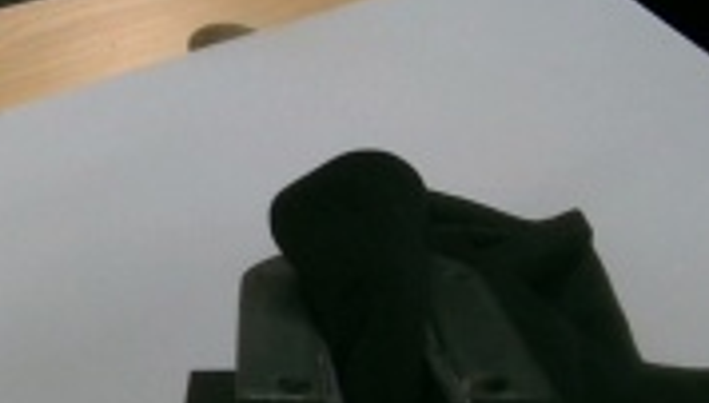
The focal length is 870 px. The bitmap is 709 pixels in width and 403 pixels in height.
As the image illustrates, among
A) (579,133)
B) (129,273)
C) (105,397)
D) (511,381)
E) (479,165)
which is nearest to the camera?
(511,381)

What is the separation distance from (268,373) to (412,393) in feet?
0.050

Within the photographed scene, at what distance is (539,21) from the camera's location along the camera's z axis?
1.761 ft

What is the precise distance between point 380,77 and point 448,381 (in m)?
0.389

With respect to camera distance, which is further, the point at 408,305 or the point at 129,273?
the point at 129,273

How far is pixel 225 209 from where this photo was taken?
0.372 metres

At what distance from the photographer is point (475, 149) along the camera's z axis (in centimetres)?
44.1

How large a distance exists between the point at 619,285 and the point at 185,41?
0.260m

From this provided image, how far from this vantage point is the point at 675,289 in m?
0.406

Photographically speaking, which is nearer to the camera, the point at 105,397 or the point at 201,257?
the point at 105,397

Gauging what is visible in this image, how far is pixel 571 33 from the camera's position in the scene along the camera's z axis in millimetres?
536

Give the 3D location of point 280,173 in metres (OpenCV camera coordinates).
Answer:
(-0.034, -0.012, 0.396)

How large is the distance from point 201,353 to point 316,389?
0.807ft

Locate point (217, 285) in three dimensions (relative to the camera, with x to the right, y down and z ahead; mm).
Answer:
(-55, 34, 343)

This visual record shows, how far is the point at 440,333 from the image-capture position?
92 millimetres

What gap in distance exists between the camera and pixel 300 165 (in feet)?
1.322

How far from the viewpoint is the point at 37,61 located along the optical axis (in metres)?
0.439

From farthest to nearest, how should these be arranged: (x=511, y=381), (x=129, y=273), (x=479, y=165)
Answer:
(x=479, y=165) → (x=129, y=273) → (x=511, y=381)

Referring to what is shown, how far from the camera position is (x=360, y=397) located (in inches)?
3.49

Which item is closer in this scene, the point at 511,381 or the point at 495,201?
the point at 511,381

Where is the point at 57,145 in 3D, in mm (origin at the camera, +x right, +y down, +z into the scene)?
(-131, -25, 374)

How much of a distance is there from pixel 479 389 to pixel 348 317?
0.068 ft

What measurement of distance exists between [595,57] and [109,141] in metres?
0.291
